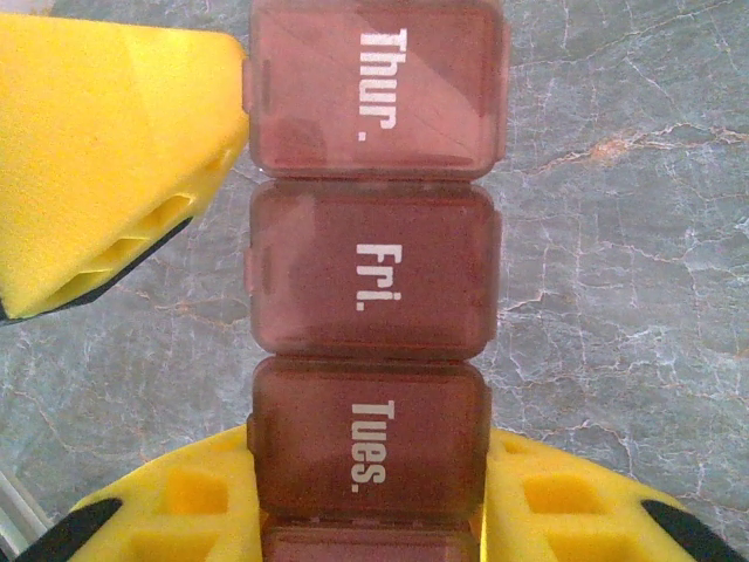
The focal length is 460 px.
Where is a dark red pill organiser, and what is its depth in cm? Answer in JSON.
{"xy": [365, 88], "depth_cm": 6.9}
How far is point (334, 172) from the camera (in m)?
0.071
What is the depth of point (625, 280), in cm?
19.8
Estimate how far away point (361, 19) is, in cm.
6.8
